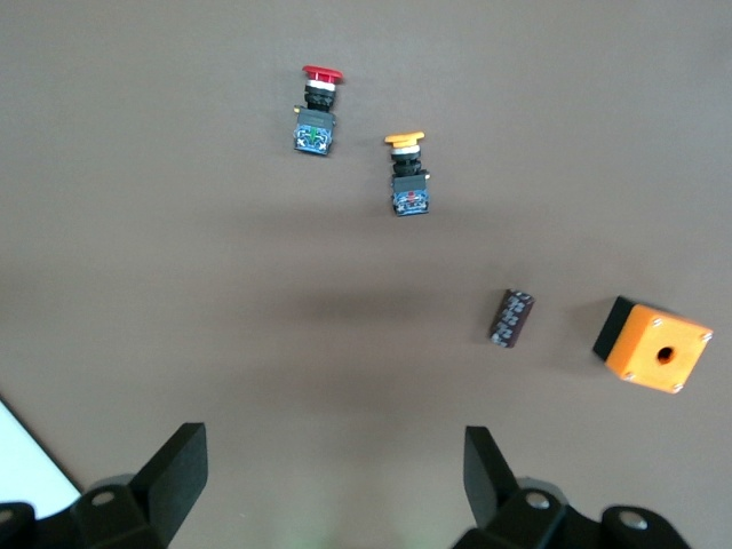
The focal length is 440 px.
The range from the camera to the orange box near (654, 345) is 47 cm.
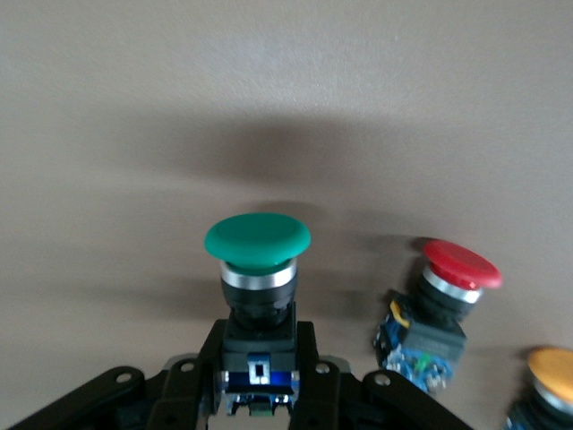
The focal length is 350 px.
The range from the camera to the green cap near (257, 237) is 13 cm.
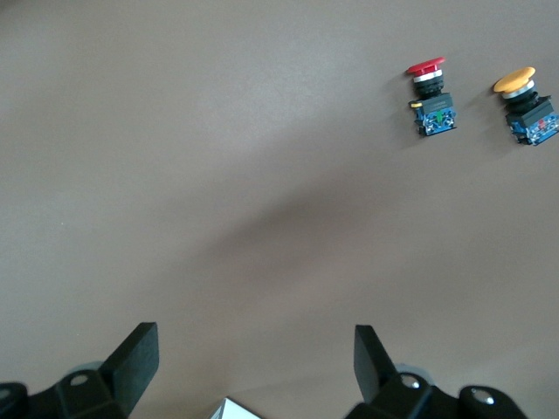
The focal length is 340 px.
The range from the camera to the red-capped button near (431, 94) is 37 cm.
